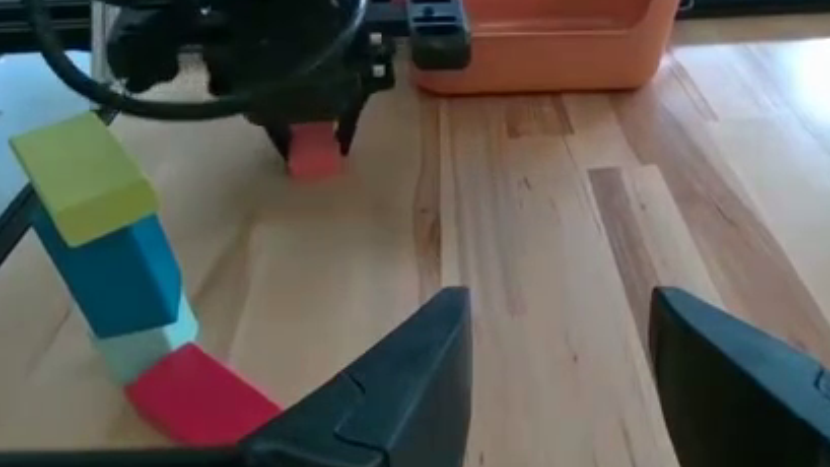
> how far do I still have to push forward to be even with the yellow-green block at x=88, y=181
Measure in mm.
Approx. 106 mm
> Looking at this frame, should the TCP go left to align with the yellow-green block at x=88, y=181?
Yes
